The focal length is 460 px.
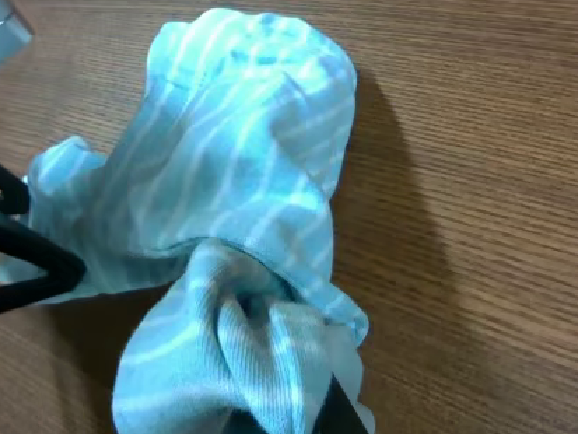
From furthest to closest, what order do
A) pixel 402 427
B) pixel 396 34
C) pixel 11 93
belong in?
1. pixel 11 93
2. pixel 396 34
3. pixel 402 427

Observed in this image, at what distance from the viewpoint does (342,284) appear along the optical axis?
0.570 ft

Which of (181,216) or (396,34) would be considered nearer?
(181,216)

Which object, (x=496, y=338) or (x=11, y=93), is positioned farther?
(x=11, y=93)

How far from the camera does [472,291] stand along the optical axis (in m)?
0.16

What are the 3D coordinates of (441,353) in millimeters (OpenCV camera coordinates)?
(53, 47, 155)

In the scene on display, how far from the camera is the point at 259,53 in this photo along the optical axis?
0.622ft

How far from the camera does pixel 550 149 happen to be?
157mm

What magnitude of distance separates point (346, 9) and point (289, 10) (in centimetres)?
2.8

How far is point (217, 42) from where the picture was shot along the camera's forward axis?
0.20m

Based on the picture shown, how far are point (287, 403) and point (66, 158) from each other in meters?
0.19

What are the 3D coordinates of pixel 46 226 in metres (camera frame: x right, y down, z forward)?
(-0.110, 0.004, 0.209)

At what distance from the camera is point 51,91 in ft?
0.86

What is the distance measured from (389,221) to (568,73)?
0.08 metres

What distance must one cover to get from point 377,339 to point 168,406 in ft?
0.31

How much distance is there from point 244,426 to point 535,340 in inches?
4.64

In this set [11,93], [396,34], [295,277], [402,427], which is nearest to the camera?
[295,277]

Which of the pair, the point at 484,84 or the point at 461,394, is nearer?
the point at 461,394

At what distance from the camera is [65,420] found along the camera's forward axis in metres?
0.21

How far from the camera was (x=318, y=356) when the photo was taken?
3.24 inches

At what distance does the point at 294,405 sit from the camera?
0.07m

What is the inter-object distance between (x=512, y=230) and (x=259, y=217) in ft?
0.29

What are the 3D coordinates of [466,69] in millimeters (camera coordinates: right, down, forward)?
(69, -58, 174)
